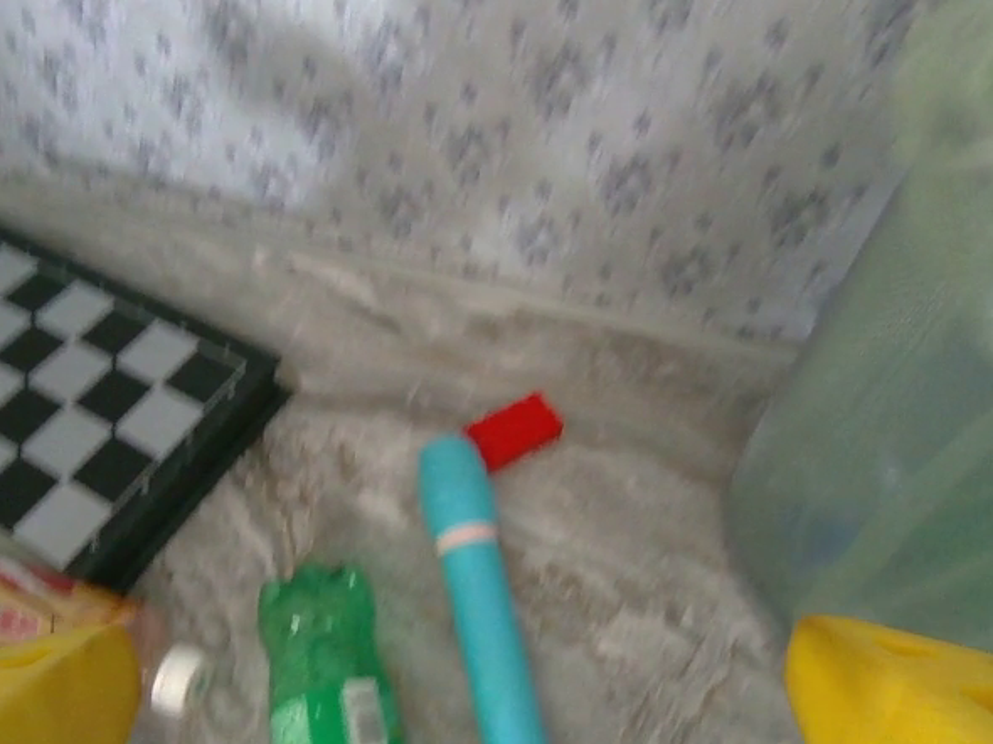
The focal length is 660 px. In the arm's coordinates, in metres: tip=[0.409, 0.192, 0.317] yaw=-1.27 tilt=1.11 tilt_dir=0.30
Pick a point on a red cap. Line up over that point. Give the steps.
Red cap: pixel (514, 428)
Going straight down, the gripper lands: below the picture
Error right in the picture ≈ 0.035 m
Error up in the picture ≈ 0.225 m
Picture right, in the arm's axes = (cos(yaw), sin(yaw)) = (cos(-1.27), sin(-1.27)) = (0.296, -0.955)
Picture up, in the arm's axes = (-sin(yaw), cos(yaw)) = (0.955, 0.296)
Move = error right * picture right + error up * picture up = 0.035 * (0.296, -0.955) + 0.225 * (0.955, 0.296) = (0.225, 0.033) m
Target = tip + move = (0.409, 0.192) + (0.225, 0.033) = (0.634, 0.225) m
Length of the move = sqrt(0.225^2 + 0.033^2) = 0.227 m
Lined up before the move (within 0.02 m)? 0.227 >= 0.02, so no
